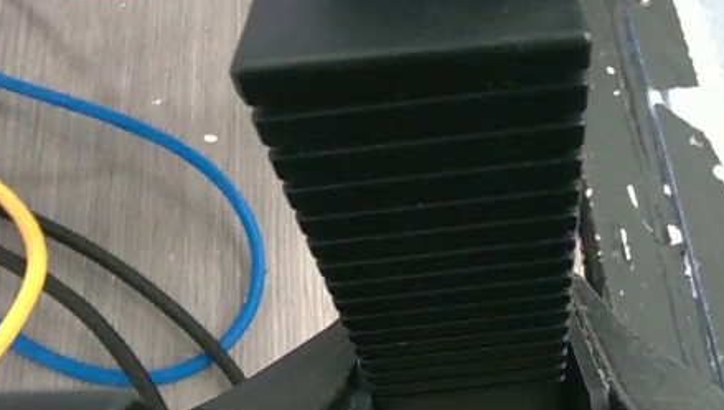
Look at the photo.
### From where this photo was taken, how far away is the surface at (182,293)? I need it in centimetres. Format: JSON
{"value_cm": 31.9}

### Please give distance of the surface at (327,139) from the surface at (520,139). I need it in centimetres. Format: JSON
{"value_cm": 1.7}

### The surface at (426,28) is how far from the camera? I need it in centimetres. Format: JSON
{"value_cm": 5.7}

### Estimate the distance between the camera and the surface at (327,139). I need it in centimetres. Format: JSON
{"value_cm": 6.3}

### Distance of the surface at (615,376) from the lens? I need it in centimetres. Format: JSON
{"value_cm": 8.5}

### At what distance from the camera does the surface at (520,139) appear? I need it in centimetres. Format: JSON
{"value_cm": 6.1}

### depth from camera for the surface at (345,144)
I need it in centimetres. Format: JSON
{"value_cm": 6.3}

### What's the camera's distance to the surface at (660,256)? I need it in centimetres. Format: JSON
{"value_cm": 38.5}

